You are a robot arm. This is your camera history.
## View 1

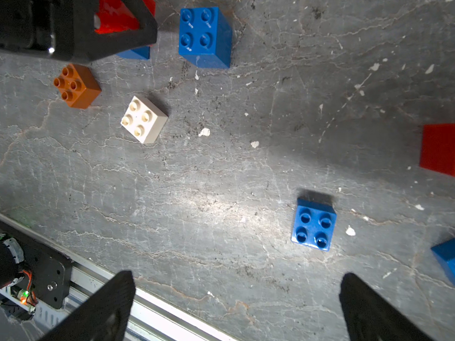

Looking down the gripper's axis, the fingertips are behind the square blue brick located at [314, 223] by 7.4 centimetres.
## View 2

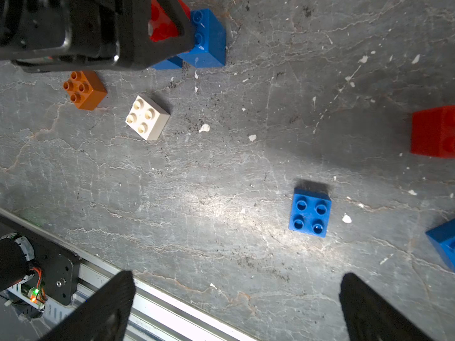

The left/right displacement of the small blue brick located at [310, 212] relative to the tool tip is 5.9 centimetres right.
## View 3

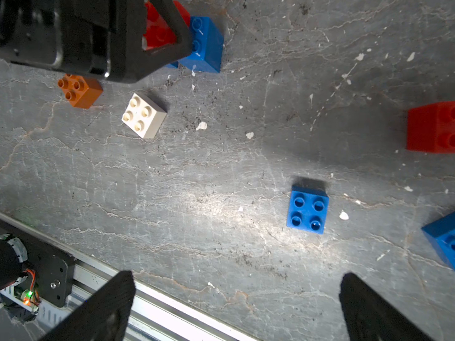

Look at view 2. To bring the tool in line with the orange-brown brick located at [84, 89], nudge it left.
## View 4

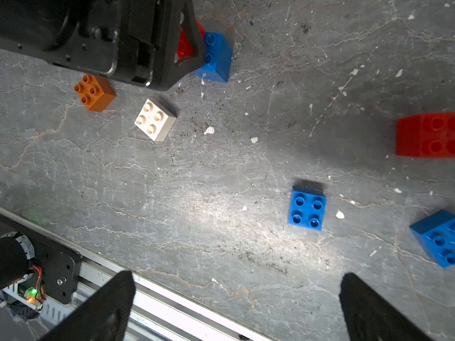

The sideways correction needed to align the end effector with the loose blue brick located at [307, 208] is 6.2 centimetres right.
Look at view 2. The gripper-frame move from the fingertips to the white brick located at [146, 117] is 9.6 centimetres left, 2.9 centimetres up and 14.7 centimetres forward.
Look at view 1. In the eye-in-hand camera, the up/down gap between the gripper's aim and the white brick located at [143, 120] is 3.0 centimetres up.
